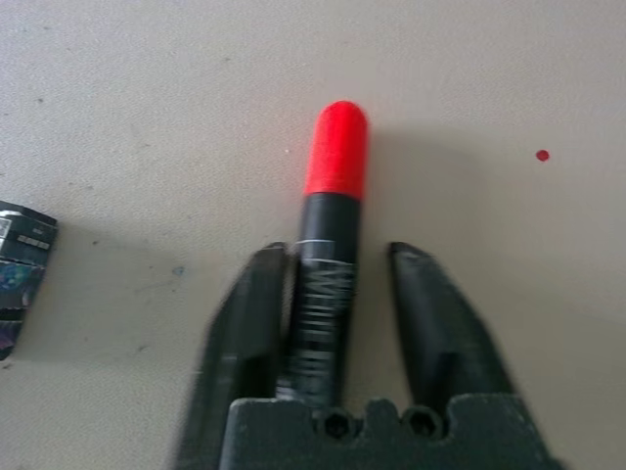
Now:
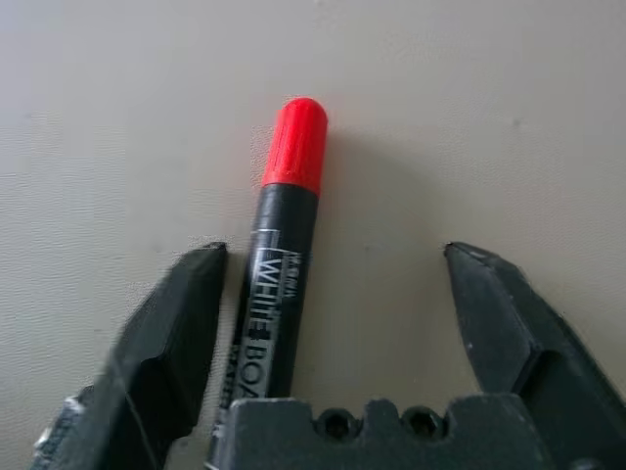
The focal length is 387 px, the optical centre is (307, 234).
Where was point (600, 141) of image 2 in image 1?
out of view
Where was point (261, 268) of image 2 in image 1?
moved
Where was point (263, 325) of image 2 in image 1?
moved
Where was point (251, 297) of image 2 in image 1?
moved
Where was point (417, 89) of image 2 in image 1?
out of view
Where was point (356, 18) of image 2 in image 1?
out of view
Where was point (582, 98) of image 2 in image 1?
out of view
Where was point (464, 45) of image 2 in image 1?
out of view
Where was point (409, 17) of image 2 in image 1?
out of view
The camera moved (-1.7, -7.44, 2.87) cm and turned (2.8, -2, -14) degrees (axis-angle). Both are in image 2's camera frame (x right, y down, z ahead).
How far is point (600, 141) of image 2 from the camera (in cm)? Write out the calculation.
Match in image 1: out of view, so can't triangulate
Depth ≈ 13.8 cm
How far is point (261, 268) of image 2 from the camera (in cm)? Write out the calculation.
Match in image 1: it moved, so can't triangulate
Depth ≈ 11.1 cm
